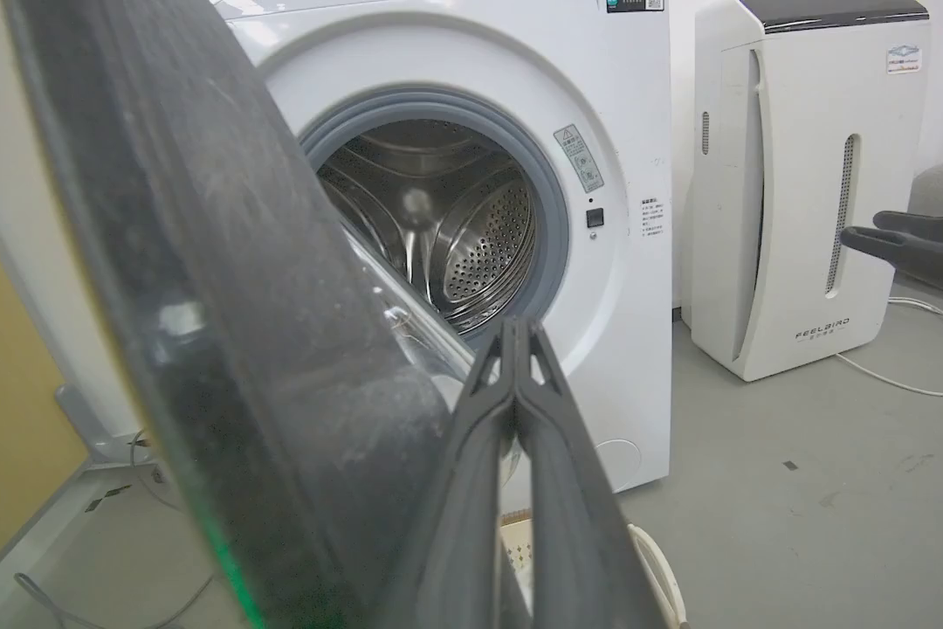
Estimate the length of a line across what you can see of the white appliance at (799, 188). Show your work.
True size ~ 41.2 cm
Edges: (693, 183), (908, 194)
Size in the image = sqrt((908 - 693)**2 + (194 - 183)**2) = 215 px
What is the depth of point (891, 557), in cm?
55.6
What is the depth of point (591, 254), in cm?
54.4
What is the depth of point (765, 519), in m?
0.644
